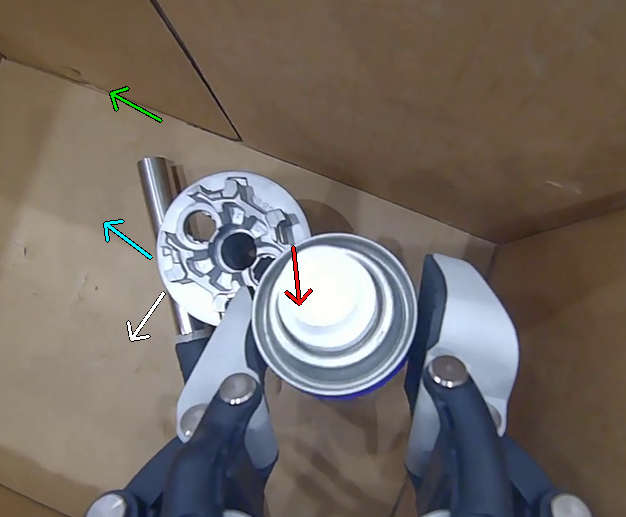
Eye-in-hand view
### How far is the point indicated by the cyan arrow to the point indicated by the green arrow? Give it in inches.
2.8

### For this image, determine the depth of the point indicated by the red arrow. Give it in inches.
3.6

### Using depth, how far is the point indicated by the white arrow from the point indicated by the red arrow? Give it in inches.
5.8

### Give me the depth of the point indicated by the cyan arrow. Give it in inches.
8.4

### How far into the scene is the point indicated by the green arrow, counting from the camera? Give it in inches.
8.7

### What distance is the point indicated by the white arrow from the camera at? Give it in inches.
8.1

